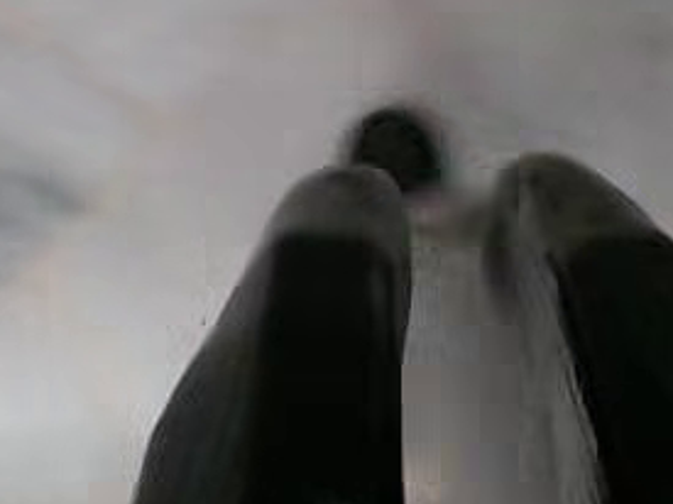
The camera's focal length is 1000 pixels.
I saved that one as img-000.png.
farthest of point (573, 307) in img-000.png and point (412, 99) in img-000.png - point (412, 99) in img-000.png
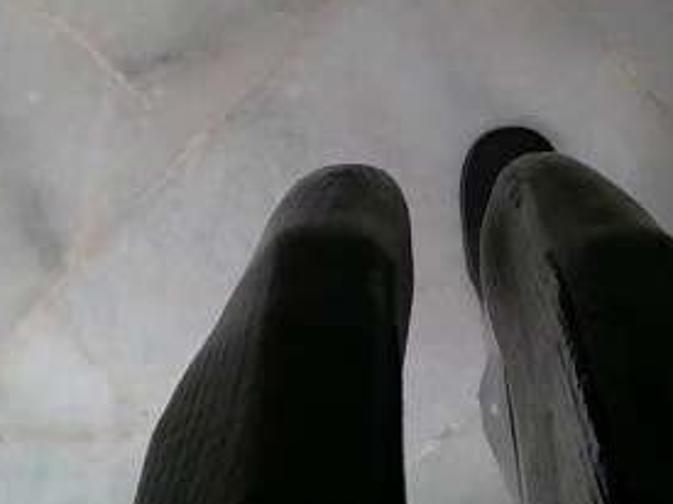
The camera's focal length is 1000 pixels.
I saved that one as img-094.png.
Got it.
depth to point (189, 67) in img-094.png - 66.6 centimeters
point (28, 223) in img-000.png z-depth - 66.6 centimeters
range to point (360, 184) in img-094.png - 9.2 centimeters
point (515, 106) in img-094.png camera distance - 64.7 centimeters
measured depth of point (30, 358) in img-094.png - 71.1 centimeters
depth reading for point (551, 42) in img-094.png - 63.8 centimeters
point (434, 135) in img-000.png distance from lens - 63.2 centimeters
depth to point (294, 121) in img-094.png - 66.4 centimeters
